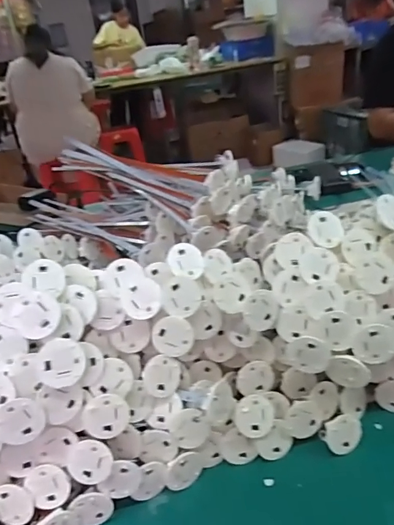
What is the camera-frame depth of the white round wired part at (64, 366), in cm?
35.4
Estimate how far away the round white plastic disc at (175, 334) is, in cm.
40.2
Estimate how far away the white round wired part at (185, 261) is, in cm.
43.0
